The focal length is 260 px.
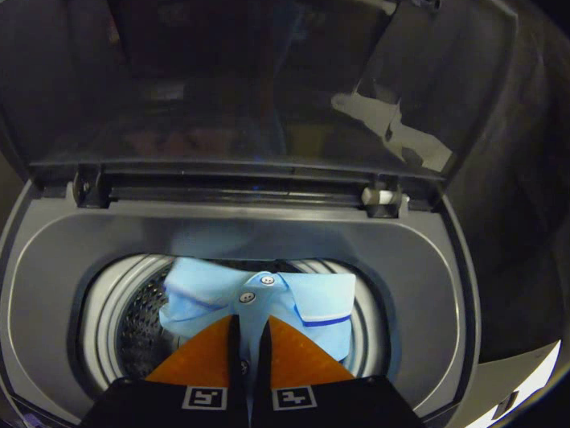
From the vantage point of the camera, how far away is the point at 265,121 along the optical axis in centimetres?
18.8

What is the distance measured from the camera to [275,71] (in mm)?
158

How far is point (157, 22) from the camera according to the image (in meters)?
0.108

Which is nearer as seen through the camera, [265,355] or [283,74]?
[265,355]

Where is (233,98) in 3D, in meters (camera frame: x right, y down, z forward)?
(-0.036, -0.097, 0.170)

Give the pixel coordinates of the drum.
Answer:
(127, 317)

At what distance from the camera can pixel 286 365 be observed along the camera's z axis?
8.9cm

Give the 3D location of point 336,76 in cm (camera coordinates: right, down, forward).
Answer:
(4.2, -11.5, 16.4)

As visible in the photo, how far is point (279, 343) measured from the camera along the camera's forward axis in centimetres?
10.8

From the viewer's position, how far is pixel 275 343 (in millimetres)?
107

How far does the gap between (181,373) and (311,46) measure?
0.741 feet

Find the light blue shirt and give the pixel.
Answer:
[260,301]

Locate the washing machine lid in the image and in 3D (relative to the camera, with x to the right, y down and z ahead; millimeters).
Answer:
[248,55], at (-22, -126, 147)

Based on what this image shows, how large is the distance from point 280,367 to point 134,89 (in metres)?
0.219

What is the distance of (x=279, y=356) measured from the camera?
0.096 metres

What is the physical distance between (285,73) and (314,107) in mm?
38

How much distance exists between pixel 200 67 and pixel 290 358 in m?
0.206

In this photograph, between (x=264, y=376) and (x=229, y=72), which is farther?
(x=229, y=72)

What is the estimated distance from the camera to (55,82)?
0.117m
